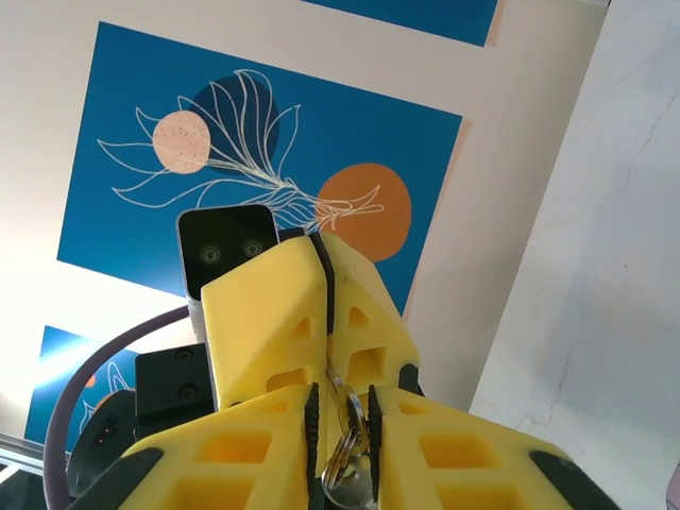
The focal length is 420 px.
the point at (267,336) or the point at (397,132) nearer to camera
point at (267,336)
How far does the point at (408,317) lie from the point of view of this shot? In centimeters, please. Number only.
70.2
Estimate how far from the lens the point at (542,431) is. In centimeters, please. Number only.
42.3
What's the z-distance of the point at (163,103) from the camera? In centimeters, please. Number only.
68.3
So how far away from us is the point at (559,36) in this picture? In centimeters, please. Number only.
62.9
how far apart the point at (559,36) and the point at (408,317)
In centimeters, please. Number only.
49.5
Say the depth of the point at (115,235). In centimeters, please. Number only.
71.6
